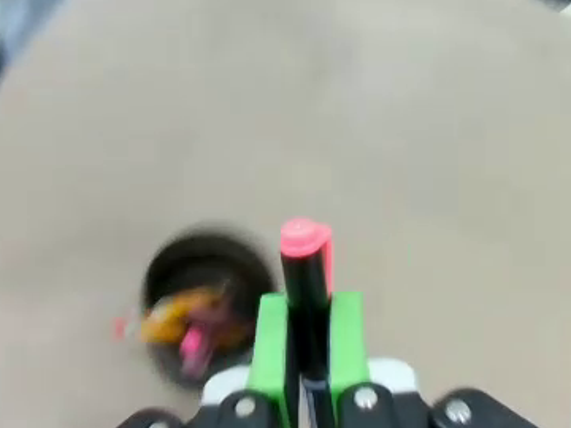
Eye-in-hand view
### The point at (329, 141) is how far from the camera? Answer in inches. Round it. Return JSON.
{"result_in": 21}

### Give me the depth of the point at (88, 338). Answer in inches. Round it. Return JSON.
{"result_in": 16}

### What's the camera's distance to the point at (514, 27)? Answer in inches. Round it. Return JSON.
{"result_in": 26}

